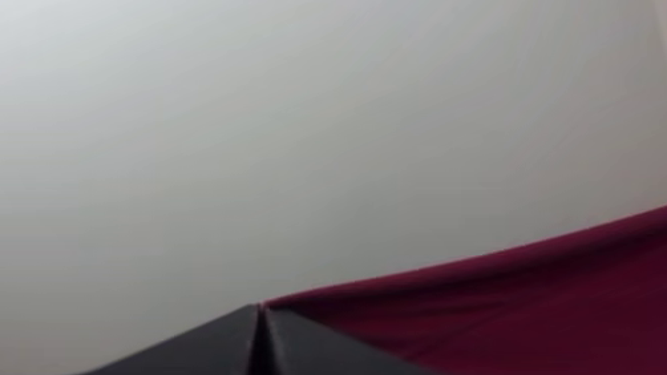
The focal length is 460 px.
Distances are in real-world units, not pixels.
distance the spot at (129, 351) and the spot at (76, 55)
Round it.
50 cm.
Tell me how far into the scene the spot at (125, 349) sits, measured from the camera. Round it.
66 cm.
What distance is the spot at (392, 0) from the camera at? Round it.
76 cm.
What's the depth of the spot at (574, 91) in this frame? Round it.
86 cm.
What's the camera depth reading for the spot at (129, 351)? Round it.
66 cm.
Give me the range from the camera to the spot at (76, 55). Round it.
63 cm.
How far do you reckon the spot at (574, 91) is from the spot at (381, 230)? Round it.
52 cm.
